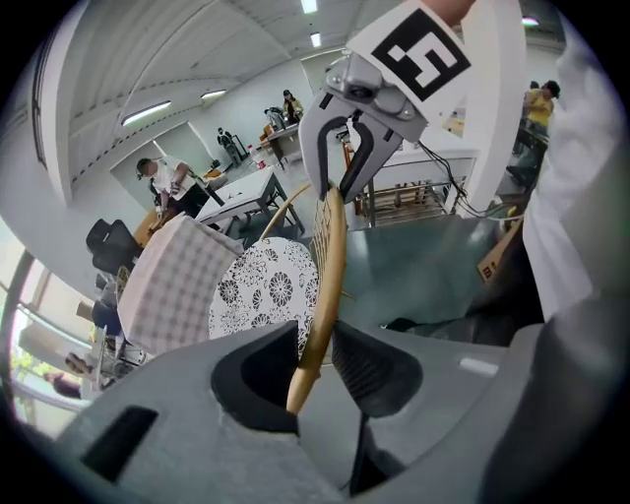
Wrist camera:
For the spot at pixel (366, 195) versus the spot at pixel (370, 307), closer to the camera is the spot at pixel (370, 307).
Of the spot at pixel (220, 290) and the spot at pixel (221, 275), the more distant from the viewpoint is the spot at pixel (221, 275).
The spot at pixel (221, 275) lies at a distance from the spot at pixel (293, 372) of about 84.9 cm.
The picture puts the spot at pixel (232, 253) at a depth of 83.7 cm.
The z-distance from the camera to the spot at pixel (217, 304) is 45.2 cm.
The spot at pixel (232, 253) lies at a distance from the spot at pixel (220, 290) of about 40.6 cm.
